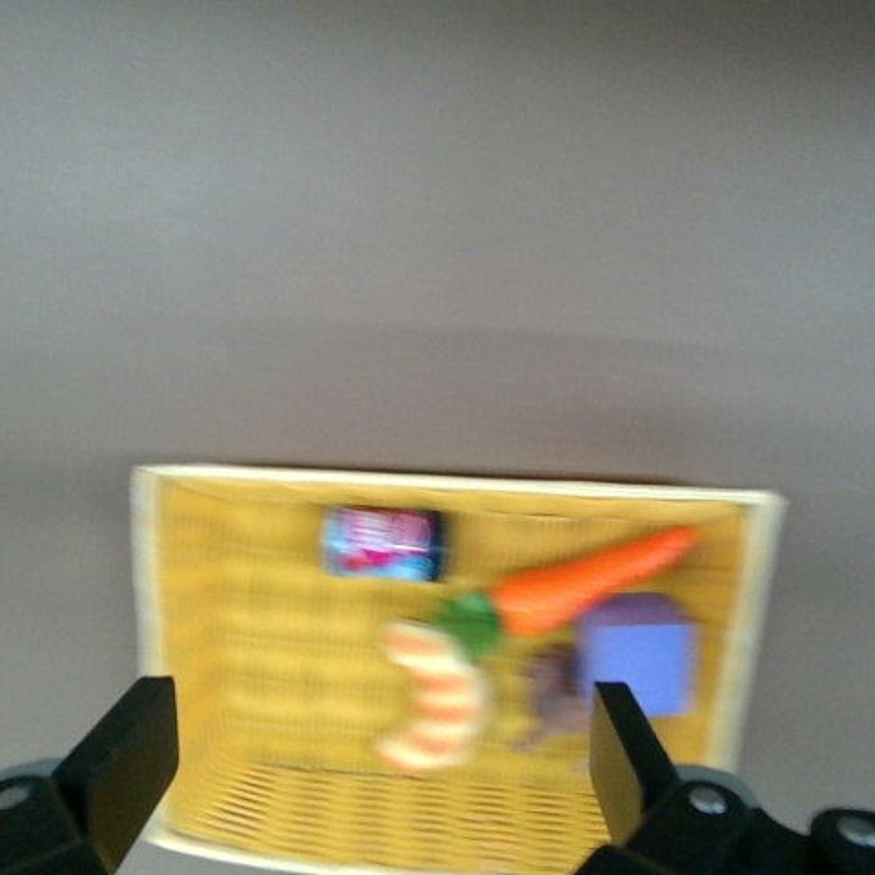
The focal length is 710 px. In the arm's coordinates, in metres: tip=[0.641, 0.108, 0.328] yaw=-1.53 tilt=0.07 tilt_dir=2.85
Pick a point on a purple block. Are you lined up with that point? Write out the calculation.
Purple block: pixel (644, 649)
Where the gripper would land: (429, 438)
Error right in the image ≈ 0.137 m
Error up in the image ≈ -0.129 m
Image right, in the arm's axes = (cos(yaw), sin(yaw)) = (cos(-1.53), sin(-1.53)) = (0.041, -0.999)
Image up, in the arm's axes = (-sin(yaw), cos(yaw)) = (0.999, 0.041)
Move = error right × image right + error up × image up = 0.137 × (0.041, -0.999) + (-0.129) × (0.999, 0.041) = (-0.123, -0.142) m
New position = tip + move = (0.641, 0.108) + (-0.123, -0.142) = (0.518, -0.034) m
Distance to move = √((-0.123)² + (-0.142)²) = 0.188 m
Lined up (within 0.02 m)? 0.188 ≥ 0.02, so no
